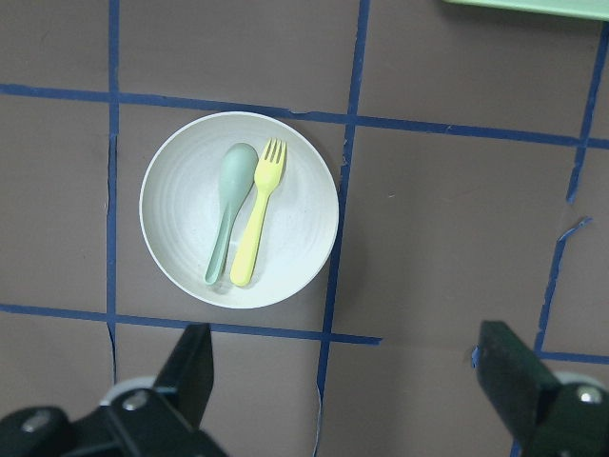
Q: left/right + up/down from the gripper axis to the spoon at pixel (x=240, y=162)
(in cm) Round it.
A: left by 9 centimeters / up by 4 centimeters
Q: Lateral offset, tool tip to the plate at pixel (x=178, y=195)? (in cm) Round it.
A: left by 15 centimeters
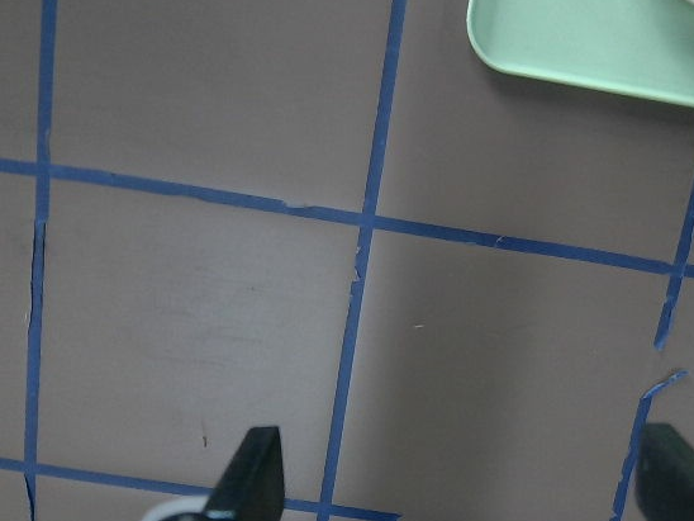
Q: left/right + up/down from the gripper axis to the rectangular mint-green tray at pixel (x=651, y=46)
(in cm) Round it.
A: right by 15 centimeters / up by 16 centimeters
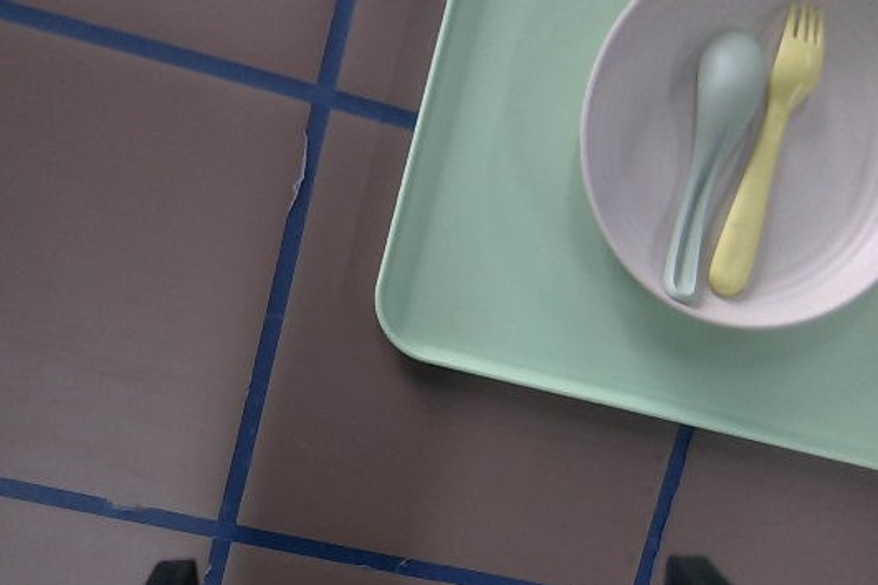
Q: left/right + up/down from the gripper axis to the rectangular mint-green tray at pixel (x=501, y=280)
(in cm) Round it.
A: right by 5 centimeters / up by 5 centimeters
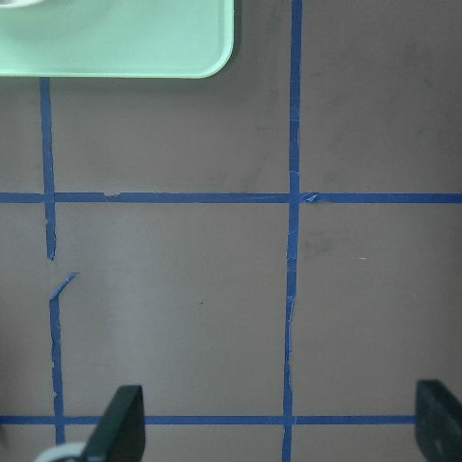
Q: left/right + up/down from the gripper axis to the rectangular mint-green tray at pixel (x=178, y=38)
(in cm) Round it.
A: left by 8 centimeters / up by 21 centimeters
